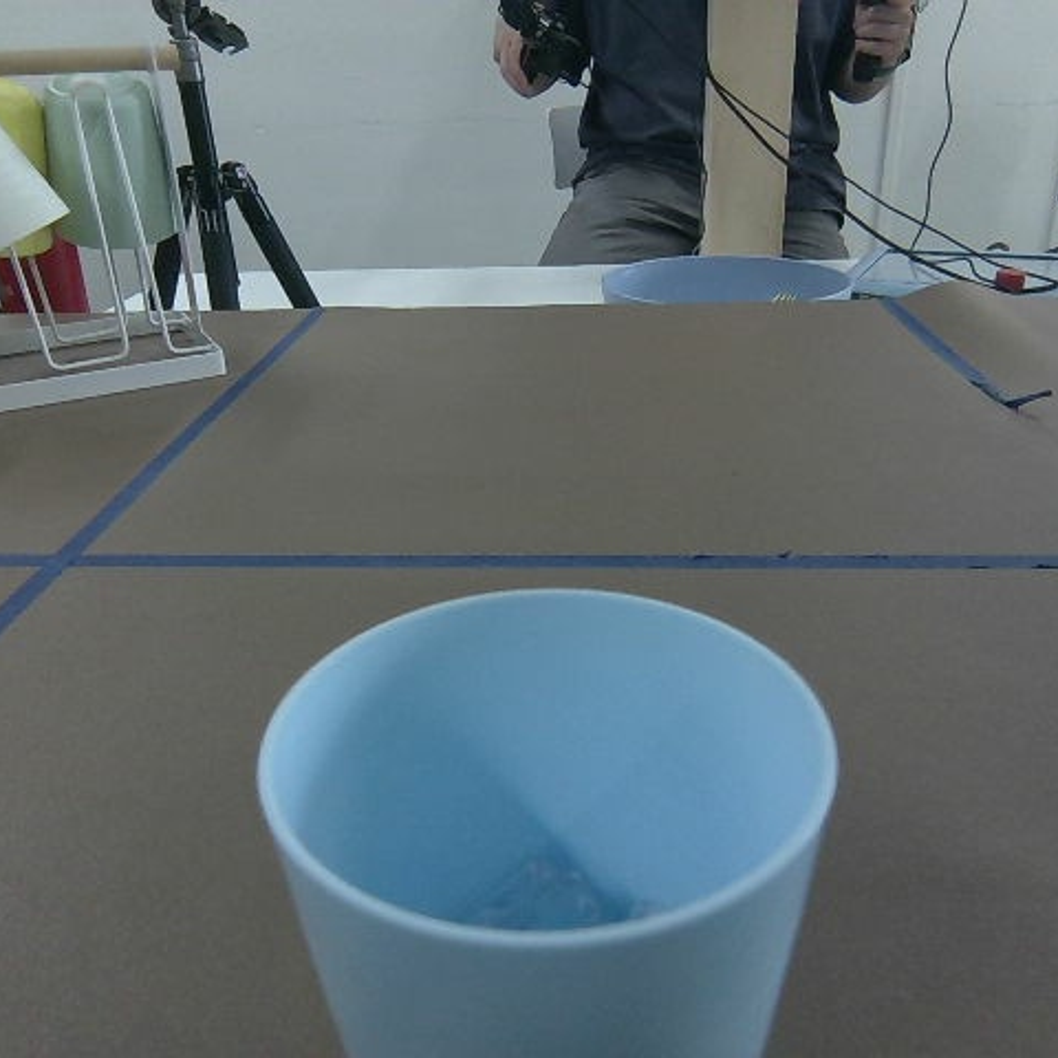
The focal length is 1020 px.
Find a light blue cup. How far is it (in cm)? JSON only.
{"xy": [547, 803], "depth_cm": 18.9}
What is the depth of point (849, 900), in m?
0.22
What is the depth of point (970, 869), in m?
0.23
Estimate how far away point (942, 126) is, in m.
2.40
